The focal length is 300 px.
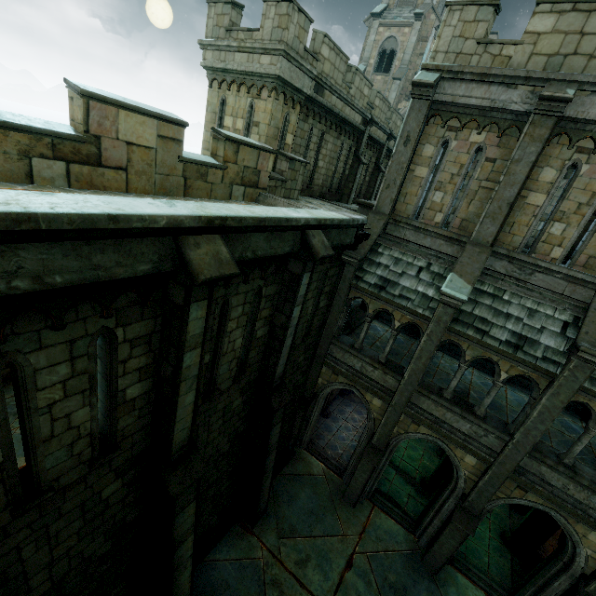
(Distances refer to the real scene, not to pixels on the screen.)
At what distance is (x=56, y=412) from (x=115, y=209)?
2853 millimetres

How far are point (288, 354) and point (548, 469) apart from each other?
25.8ft

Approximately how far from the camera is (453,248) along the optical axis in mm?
9445

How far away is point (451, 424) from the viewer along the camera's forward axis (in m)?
9.41

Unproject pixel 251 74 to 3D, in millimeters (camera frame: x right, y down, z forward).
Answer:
(-1669, -8109, 10789)

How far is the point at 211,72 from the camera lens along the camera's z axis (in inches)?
468

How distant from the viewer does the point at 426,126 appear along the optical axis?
919 centimetres

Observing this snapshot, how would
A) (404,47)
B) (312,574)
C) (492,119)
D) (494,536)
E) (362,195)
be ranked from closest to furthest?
(492,119)
(312,574)
(494,536)
(362,195)
(404,47)

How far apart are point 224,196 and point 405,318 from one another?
22.8 feet

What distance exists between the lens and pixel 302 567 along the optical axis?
9523mm

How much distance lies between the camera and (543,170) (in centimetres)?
793

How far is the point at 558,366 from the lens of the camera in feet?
24.8

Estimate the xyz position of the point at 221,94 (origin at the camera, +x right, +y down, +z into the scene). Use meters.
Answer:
(-3.08, -8.17, 11.96)

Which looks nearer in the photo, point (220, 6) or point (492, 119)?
point (492, 119)

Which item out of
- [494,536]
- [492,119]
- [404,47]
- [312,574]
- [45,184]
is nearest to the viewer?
[45,184]

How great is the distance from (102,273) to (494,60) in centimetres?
1050

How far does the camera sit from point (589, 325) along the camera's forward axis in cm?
722

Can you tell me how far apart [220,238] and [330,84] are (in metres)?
11.4

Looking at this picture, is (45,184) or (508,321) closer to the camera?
(45,184)

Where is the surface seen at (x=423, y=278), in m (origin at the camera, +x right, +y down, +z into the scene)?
(3.97, -0.61, 9.45)

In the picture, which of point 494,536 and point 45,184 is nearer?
point 45,184

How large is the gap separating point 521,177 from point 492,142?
1.32 m

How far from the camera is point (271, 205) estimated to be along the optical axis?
10148mm
